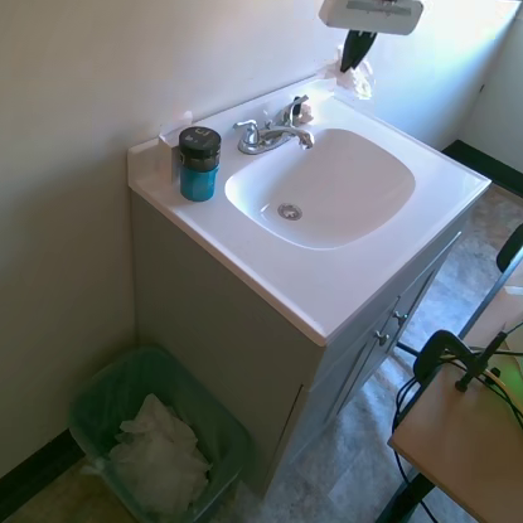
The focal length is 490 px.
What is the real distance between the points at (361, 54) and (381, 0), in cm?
11.6
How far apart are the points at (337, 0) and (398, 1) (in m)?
0.13
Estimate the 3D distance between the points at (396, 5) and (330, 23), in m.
0.13
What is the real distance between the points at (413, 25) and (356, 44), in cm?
11.7
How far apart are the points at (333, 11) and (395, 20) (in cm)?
13.8
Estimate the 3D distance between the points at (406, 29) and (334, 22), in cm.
16.4
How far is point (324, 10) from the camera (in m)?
0.88
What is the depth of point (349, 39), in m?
0.95
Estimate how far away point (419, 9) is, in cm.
92.0
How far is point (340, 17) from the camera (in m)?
0.88
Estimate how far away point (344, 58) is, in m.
0.98
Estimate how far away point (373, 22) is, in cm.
91.2
